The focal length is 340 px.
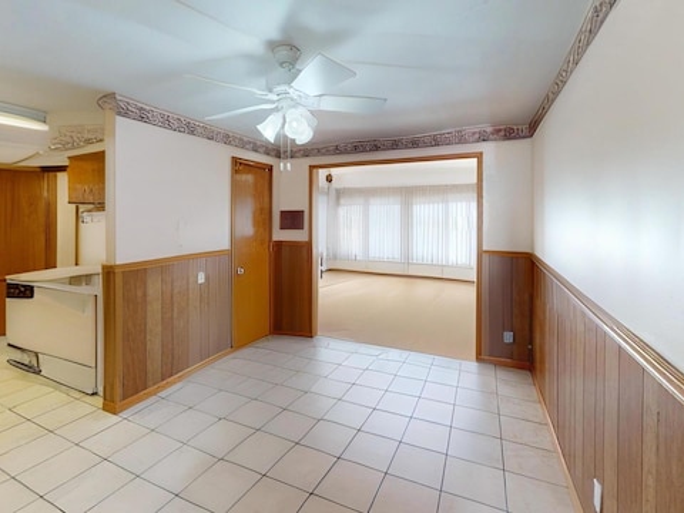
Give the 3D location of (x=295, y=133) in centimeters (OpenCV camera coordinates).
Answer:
(-28, -73, 200)

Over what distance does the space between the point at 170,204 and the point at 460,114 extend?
2.73 metres

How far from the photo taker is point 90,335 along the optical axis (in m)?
2.72

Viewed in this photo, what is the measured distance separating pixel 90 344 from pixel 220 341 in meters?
1.18

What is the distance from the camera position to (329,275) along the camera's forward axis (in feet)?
29.9

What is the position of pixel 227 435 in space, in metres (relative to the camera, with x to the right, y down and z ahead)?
(-0.79, 1.23, 2.30)

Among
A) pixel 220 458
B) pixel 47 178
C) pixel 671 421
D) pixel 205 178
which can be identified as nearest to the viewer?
pixel 671 421

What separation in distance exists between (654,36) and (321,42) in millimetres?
1416

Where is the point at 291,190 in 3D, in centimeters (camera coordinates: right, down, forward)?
(-66, -86, 437)

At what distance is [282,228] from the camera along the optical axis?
4.42 metres

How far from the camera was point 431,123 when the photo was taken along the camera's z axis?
10.9 ft

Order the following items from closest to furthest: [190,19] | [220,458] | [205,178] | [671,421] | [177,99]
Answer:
[671,421], [190,19], [220,458], [177,99], [205,178]

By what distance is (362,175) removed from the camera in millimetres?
8656

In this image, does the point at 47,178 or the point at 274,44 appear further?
the point at 47,178

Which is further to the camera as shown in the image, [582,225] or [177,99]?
[177,99]

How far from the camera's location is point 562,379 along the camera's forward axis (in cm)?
210

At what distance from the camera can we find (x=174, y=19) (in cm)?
164

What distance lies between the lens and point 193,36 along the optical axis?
1.79 meters

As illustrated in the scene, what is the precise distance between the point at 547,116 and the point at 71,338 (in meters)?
4.28

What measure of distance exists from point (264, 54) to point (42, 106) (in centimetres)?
216

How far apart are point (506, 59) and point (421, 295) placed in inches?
201

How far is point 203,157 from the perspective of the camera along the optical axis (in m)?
3.31

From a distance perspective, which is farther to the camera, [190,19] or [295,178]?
[295,178]
